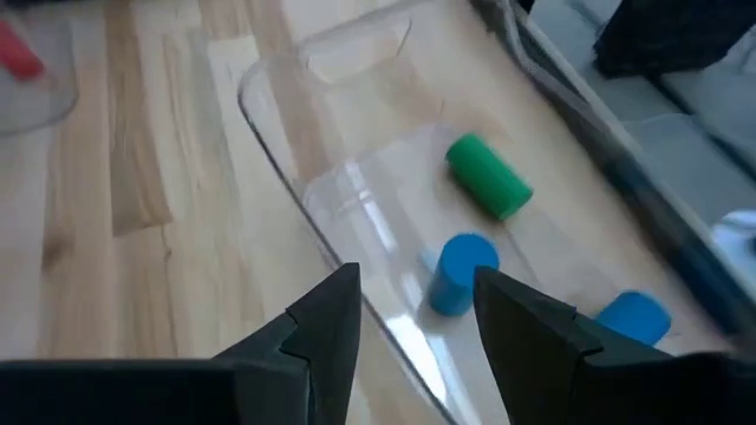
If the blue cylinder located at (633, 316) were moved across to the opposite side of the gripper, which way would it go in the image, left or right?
Left.
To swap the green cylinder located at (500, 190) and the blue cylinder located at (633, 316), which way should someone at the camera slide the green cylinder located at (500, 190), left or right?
Right.
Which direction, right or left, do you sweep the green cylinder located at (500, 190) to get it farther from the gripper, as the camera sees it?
Right.
